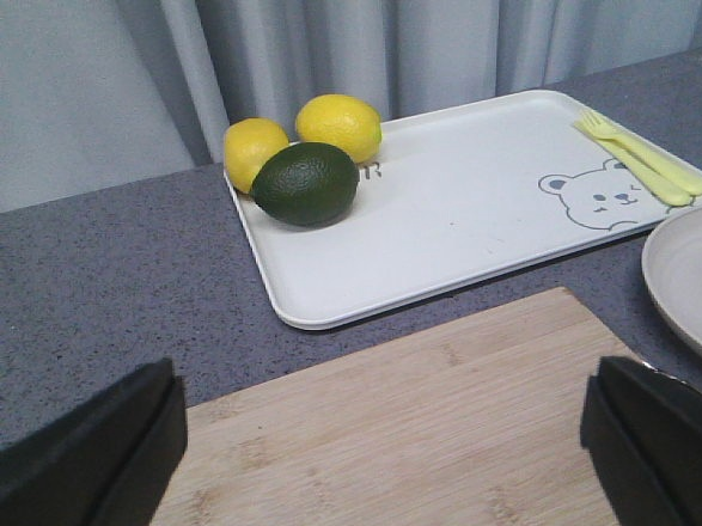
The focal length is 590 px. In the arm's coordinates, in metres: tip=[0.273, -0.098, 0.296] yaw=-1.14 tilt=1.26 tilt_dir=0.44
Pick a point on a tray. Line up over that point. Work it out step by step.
Tray: at (478, 203)
Where the gripper would land: below the image
Offset right in the image ≈ 0.082 m
Offset up in the image ≈ 0.352 m
Image right, in the arm's axes = (cos(yaw), sin(yaw)) = (cos(-1.14), sin(-1.14)) = (0.418, -0.909)
Image up, in the arm's axes = (-sin(yaw), cos(yaw)) = (0.909, 0.418)
Move = offset right × image right + offset up × image up = 0.082 × (0.418, -0.909) + 0.352 × (0.909, 0.418) = (0.354, 0.073) m
Goal = tip + move = (0.273, -0.098) + (0.354, 0.073) = (0.627, -0.025) m
Distance to move = √(0.354² + 0.073²) = 0.361 m
Lined up to begin with (within 0.02 m)? 0.361 ≥ 0.02, so no
